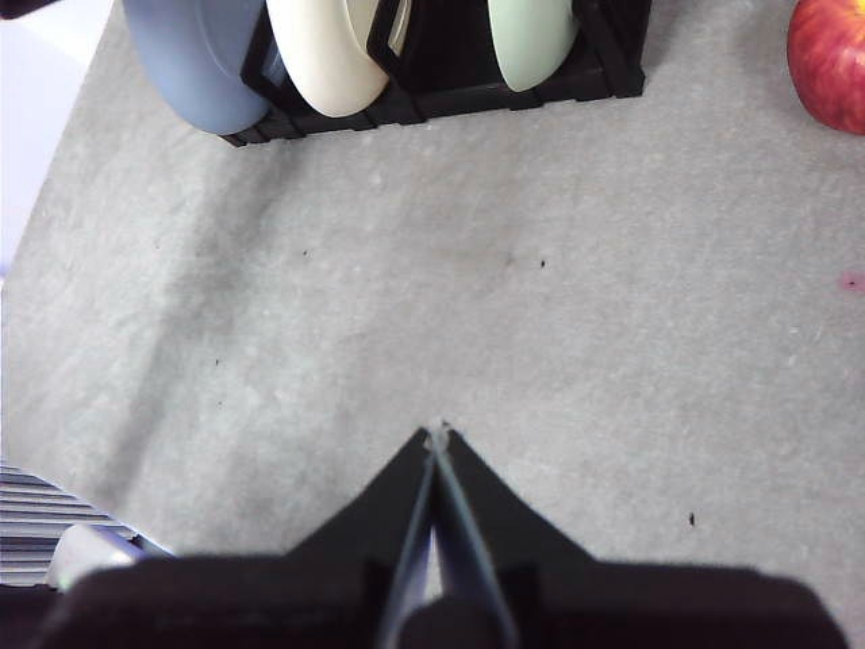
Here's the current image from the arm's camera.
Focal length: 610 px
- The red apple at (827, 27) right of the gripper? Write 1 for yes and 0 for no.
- 1
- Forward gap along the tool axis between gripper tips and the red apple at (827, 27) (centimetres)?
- 19 centimeters
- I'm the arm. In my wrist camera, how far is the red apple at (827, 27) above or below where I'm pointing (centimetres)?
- up 10 centimeters
